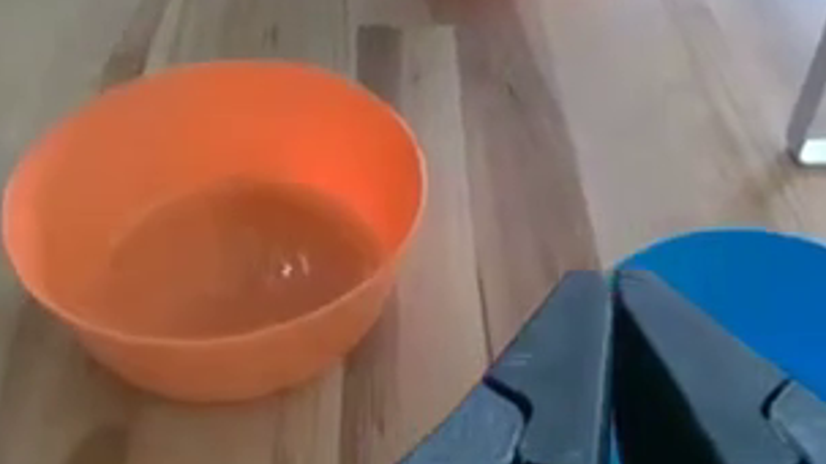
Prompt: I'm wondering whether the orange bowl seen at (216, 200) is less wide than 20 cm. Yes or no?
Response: Yes.

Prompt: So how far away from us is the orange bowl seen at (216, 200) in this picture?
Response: 32.1 cm.

